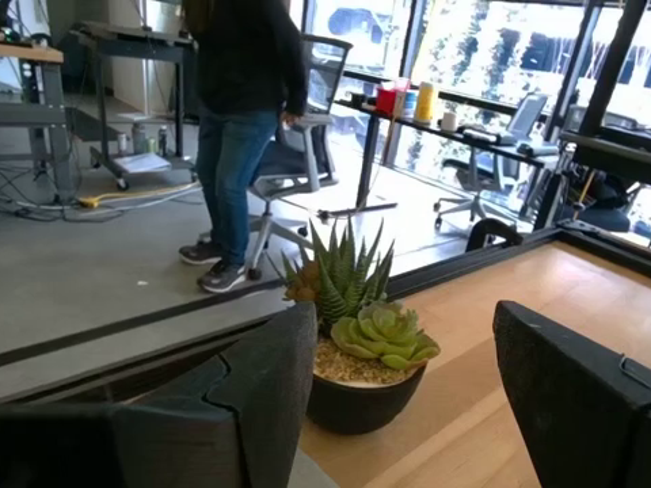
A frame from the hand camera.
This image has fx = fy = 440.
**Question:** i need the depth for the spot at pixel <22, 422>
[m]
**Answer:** Around 0.04 meters.

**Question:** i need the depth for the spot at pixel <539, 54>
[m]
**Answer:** Around 3.10 meters.

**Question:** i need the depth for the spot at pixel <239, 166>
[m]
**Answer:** Around 1.91 meters.

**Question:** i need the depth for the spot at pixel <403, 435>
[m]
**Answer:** Around 0.32 meters.

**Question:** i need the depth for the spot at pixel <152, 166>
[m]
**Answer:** Around 3.30 meters.

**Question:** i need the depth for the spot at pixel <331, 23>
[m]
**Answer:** Around 4.07 meters.

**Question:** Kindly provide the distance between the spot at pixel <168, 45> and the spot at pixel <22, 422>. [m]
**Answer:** Around 3.47 meters.

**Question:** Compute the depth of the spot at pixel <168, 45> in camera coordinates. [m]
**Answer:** Around 3.06 meters.

